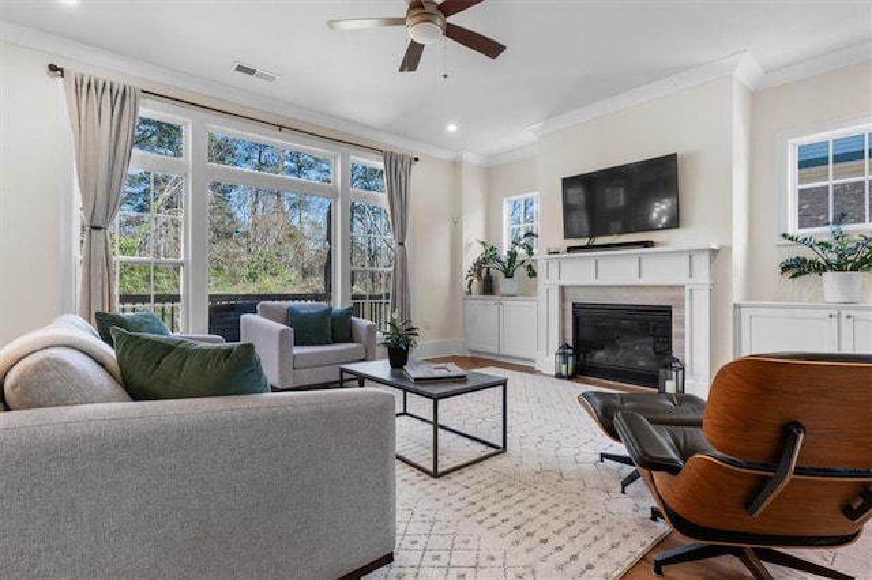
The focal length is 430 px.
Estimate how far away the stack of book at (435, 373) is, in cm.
262.4
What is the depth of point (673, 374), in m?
3.881
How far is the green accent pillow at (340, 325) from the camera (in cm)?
435.9
